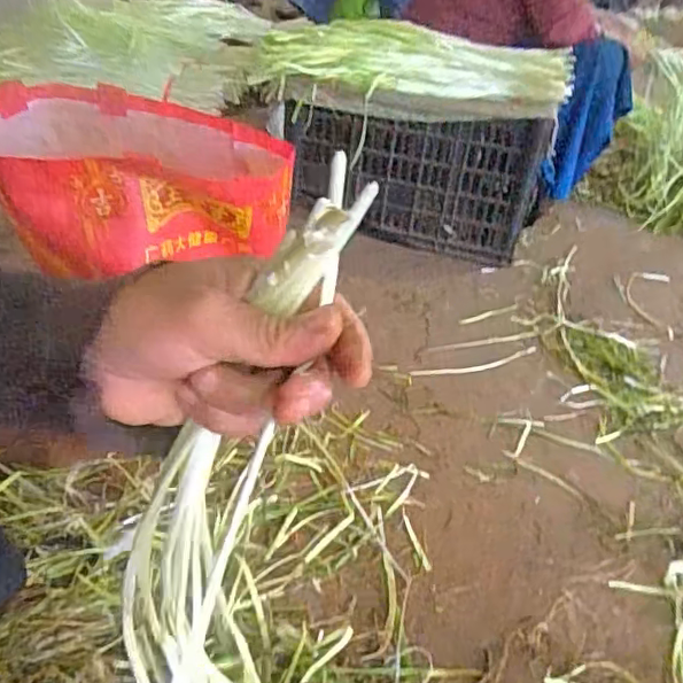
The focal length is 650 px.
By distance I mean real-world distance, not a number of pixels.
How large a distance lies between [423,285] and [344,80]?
1.412 feet

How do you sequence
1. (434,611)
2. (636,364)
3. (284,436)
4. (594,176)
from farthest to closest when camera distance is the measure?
(594,176) → (636,364) → (284,436) → (434,611)

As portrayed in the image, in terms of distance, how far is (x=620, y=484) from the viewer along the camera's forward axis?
2.816 ft

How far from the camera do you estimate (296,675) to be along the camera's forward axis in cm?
58.2

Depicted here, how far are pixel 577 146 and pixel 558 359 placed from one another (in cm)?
73.6

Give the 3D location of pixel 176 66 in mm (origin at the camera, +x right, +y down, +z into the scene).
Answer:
(-350, -581, 1398)

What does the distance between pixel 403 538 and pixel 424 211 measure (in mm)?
807

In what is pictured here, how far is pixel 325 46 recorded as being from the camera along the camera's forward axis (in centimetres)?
129.8

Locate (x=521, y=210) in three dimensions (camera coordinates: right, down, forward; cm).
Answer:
(35.8, -25.9, 130.9)

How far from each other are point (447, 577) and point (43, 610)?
41.3 centimetres

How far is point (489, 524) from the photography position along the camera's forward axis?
0.775 m

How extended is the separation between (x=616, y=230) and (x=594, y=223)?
6.0 centimetres

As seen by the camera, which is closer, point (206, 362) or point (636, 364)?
point (206, 362)

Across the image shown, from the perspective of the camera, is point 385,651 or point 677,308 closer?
point 385,651

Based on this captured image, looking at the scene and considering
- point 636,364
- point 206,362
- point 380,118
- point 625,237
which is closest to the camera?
point 206,362

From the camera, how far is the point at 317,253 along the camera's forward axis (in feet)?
0.794

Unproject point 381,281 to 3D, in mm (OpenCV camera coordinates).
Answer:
(76, -112, 1236)

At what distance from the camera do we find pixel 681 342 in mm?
1212

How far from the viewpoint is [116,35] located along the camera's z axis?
1405 mm

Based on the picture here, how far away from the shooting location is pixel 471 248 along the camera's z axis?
53.74 inches

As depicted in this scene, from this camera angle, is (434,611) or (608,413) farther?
(608,413)

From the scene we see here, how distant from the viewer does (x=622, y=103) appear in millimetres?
1621

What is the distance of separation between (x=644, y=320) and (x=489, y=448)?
563 mm
